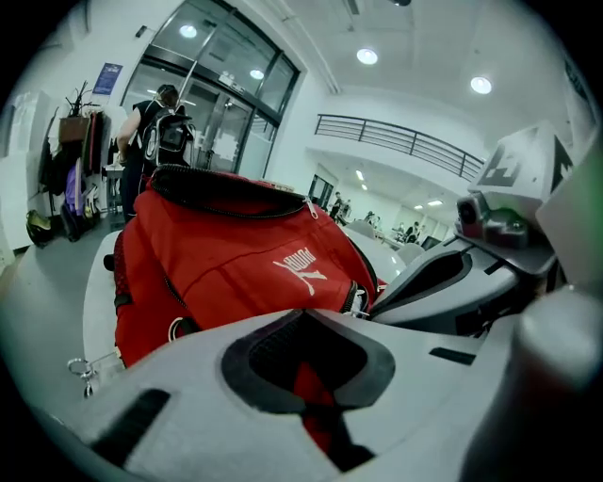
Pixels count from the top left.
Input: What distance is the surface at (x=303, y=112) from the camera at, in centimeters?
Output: 333.5
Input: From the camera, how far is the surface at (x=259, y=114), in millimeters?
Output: 2715
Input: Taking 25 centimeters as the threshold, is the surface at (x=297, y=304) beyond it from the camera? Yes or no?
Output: No
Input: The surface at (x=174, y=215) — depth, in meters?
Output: 0.096
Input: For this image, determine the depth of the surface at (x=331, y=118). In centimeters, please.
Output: 374.3
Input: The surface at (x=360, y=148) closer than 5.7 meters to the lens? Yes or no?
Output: Yes
